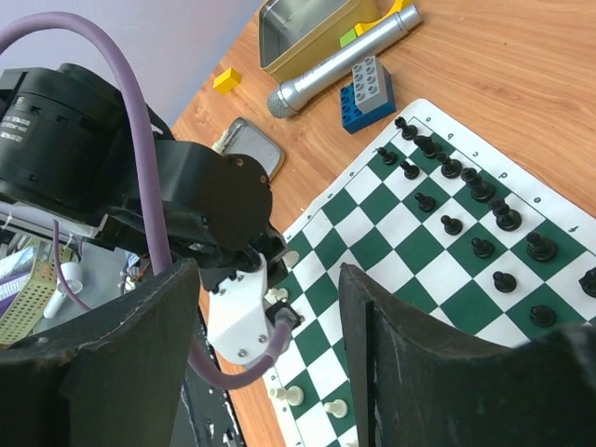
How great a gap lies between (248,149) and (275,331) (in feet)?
1.373

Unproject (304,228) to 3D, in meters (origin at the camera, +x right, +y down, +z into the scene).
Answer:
(0.008, 0.006, 0.494)

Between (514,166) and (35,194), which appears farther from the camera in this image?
(514,166)

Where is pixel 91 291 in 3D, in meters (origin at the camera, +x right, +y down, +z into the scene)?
(-0.447, 0.148, 0.847)

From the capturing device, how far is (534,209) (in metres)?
0.331

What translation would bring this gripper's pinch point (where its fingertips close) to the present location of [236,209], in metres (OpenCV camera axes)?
(-0.023, -0.025, 0.075)

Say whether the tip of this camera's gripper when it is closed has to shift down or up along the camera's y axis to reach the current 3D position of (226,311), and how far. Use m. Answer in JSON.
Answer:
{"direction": "down", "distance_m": 0.049}

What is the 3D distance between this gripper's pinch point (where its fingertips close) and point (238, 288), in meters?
0.167

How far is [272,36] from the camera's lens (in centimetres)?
69.7

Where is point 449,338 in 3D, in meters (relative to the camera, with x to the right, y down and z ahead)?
(0.029, 0.022, 0.076)

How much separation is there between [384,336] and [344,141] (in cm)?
45.0

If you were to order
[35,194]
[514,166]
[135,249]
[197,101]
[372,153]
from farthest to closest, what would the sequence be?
1. [197,101]
2. [135,249]
3. [372,153]
4. [514,166]
5. [35,194]

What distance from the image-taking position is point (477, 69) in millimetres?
420

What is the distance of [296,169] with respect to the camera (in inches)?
21.71

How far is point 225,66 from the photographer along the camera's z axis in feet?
2.726

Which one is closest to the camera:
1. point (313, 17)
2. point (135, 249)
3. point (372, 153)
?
point (372, 153)

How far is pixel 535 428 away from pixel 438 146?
39.9 centimetres

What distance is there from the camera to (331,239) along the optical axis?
0.460 m

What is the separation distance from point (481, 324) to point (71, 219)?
0.308m

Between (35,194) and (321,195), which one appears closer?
(35,194)

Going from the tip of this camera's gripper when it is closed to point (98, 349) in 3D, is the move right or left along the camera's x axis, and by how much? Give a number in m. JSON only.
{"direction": "left", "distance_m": 0.024}

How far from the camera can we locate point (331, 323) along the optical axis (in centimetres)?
41.7

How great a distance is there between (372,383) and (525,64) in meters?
0.404

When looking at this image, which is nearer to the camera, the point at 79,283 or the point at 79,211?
the point at 79,211

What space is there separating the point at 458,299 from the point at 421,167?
14.4 cm

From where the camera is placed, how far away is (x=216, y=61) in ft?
2.915

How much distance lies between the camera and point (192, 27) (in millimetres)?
828
